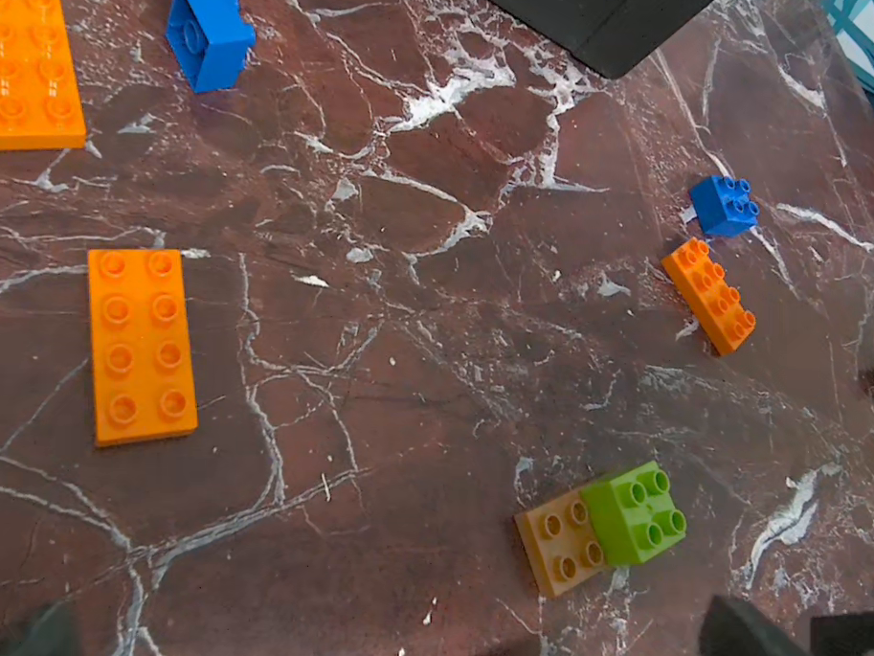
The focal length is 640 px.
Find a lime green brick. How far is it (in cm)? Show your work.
Pixel: (636, 518)
Edges: (595, 532), (670, 500)
Span in pixels = √((670 - 595)² + (532 - 500)²) = 82 px
True span ≈ 3.6 cm
Depth = focal length × true span / span in pixels = 640 × 3.6 / 82 = 28.1 cm
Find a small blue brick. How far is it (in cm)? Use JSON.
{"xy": [209, 32], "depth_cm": 26.4}
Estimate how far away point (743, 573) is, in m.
0.33
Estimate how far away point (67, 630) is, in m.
0.09
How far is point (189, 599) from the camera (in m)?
0.21
